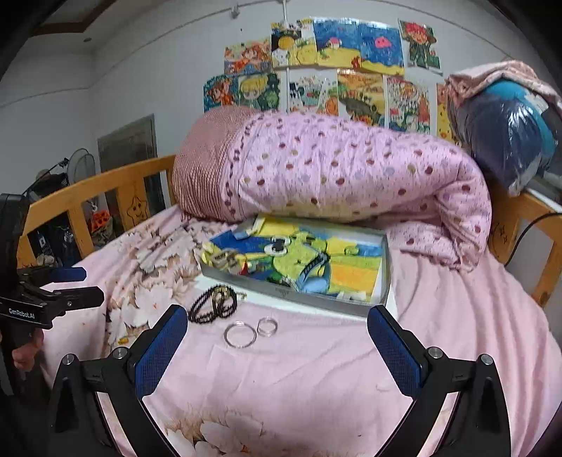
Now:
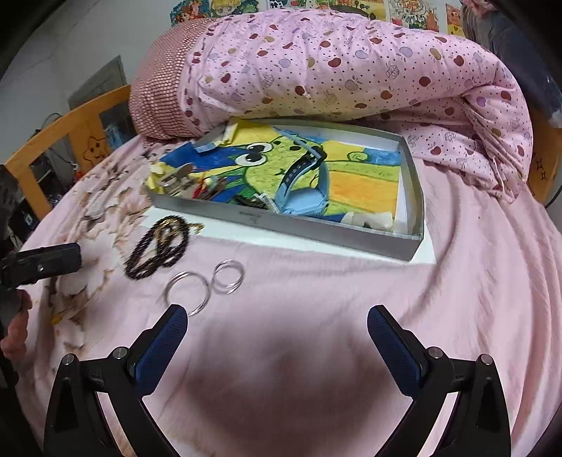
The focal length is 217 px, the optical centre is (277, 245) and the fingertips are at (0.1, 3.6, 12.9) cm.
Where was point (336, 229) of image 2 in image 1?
[333, 302]
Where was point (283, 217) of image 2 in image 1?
[301, 294]
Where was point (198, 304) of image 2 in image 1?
[249, 341]
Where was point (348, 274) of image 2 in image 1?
[341, 326]
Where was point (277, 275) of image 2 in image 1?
[298, 327]
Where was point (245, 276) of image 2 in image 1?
[278, 327]
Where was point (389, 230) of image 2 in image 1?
[364, 301]
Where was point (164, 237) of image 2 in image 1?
[218, 299]
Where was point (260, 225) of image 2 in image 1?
[287, 298]
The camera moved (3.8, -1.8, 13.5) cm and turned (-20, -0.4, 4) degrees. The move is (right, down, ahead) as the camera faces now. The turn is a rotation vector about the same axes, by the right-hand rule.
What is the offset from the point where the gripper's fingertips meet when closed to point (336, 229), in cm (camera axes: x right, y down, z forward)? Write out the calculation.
In image 1: (333, 302)
Lens distortion: small
Corrected for the turn = (333, 302) rotated by (20, 0.4, -4) degrees = (334, 221)
Disparity in y = 221 - 229 = -8 px, too small to triangulate
Estimated depth ~ 18.1 cm
Right of the camera ~ 5.1 cm
Down from the camera ~ -1.3 cm
From the fingertips = (right, down, depth) - fingertips = (5.1, -1.3, 18.1) - (0.1, 3.6, 12.9) = (5.0, -4.9, 5.2) cm
Would the fingertips close on that exact spot? no
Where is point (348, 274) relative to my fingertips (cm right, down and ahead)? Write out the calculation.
In image 1: (341, 326)
Lens distortion: too large to triangulate
Estimated depth ~ 17.6 cm
Right of the camera ~ 6.1 cm
Down from the camera ~ 2.5 cm
From the fingertips = (right, down, depth) - fingertips = (6.1, 2.5, 17.6) - (0.1, 3.6, 12.9) = (6.0, -1.1, 4.7) cm
Would the fingertips close on that exact spot? no
